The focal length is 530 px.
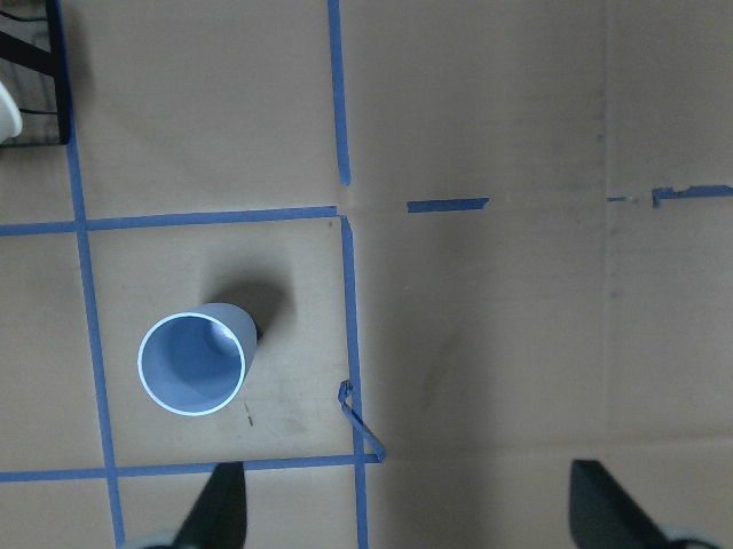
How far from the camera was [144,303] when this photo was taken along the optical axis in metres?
0.49

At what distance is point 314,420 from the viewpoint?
509mm

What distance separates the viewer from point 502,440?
1.682ft

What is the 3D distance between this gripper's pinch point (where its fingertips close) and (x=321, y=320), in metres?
0.34

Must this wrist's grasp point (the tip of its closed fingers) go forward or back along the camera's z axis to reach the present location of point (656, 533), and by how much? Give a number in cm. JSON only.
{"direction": "back", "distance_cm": 4.9}

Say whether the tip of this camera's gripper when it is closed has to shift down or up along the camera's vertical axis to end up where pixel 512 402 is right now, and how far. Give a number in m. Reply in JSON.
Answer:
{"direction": "down", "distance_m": 0.065}

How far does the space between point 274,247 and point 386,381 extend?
16.4 centimetres

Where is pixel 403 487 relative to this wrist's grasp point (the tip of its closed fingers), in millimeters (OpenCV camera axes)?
(20, 152, 359)

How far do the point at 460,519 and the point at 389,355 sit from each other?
0.18 metres

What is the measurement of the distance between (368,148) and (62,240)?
0.29m

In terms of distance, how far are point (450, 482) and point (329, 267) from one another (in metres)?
0.24

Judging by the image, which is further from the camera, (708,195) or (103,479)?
(103,479)

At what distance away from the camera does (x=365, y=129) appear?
47.1 cm

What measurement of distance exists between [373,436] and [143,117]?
0.36 meters

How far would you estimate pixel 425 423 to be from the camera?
20.07 inches

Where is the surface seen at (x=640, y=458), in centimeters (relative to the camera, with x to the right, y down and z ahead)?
(26.3, 18.1, 51.7)

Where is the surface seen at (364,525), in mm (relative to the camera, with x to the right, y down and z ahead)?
(-7, 250, 525)

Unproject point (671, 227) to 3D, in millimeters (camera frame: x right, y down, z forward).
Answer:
(275, -43, 485)

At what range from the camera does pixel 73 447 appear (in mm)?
510

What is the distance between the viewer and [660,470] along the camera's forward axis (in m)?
0.52

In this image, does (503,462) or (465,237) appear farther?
(503,462)

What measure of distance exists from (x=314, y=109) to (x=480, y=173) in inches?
6.24

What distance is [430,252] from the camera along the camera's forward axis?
1.597ft

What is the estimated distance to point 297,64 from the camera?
463mm
